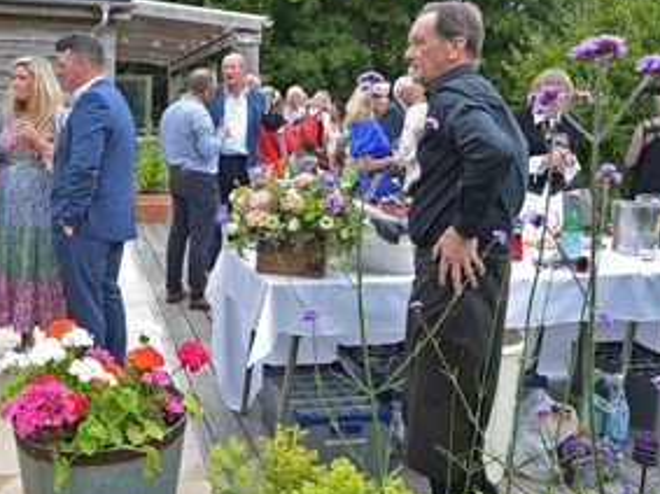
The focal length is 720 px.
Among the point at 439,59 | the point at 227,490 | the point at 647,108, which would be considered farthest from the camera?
the point at 647,108

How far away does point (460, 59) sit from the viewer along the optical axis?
8.53 feet

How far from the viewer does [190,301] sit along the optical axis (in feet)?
18.5

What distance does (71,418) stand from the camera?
7.03ft

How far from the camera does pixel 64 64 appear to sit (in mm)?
3192

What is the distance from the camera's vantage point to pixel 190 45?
14.6 metres

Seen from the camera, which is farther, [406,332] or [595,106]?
[406,332]

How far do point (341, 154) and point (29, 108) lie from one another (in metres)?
2.06

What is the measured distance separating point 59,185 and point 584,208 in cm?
245

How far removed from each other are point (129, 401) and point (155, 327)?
2962mm

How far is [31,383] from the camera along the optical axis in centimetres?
216

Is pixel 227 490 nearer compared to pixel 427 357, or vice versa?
pixel 227 490

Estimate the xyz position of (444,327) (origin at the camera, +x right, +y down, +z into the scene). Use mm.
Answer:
(377, 273, 2667)

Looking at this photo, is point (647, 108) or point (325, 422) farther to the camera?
point (647, 108)

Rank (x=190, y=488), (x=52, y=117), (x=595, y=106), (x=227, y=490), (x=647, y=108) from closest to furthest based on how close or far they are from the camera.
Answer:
(x=595, y=106)
(x=227, y=490)
(x=190, y=488)
(x=52, y=117)
(x=647, y=108)

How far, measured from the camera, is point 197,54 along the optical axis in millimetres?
15643

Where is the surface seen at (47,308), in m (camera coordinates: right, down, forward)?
(-1.64, 0.36, 4.03)

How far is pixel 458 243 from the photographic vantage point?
2497mm

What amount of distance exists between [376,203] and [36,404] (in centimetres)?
199

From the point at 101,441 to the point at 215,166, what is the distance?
3.45m

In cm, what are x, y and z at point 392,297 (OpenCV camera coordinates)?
(25, 21, 322)

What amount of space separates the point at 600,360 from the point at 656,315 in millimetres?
924

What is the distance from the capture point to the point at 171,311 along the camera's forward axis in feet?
18.2
